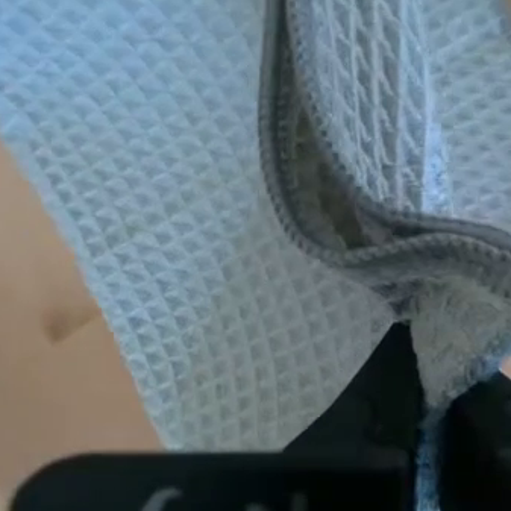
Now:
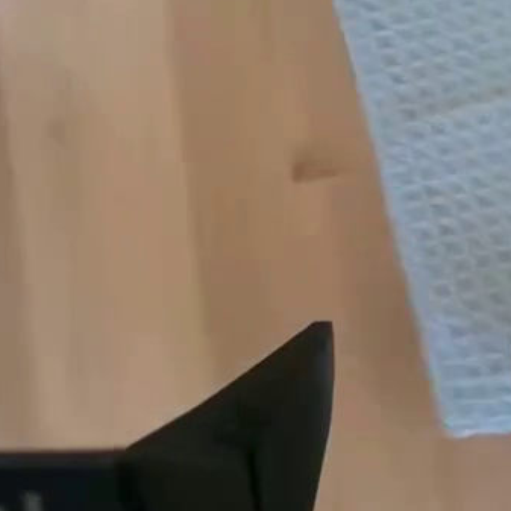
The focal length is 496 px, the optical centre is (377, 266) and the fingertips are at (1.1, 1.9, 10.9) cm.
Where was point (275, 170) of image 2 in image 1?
[27, 334]
